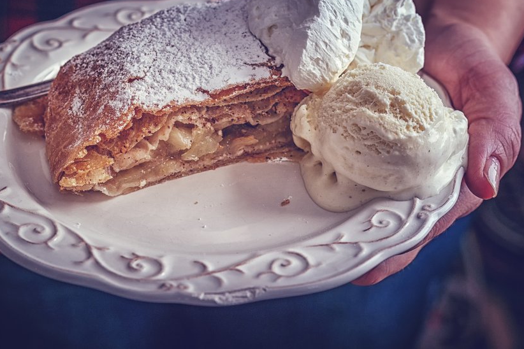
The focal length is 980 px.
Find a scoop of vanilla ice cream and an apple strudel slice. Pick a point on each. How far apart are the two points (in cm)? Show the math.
Scoop of vanilla ice cream: pixel (378, 137), depth ≈ 38.6 cm
Apple strudel slice: pixel (164, 101), depth ≈ 40.7 cm
Gap in the image plane ≈ 8.7 cm
Depth gap = 40.7 - 38.6 = 2.1 cm
Total distance = √(gap in the image plane² + depth gap²) = √(8.7² + 2.1²) = 8.9 cm
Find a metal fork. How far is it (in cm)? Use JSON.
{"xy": [10, 95], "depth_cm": 44.0}
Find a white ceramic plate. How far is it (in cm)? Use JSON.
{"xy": [157, 220], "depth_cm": 40.1}
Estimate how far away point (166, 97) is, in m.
0.408
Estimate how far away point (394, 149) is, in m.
0.384
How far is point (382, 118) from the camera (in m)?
0.386
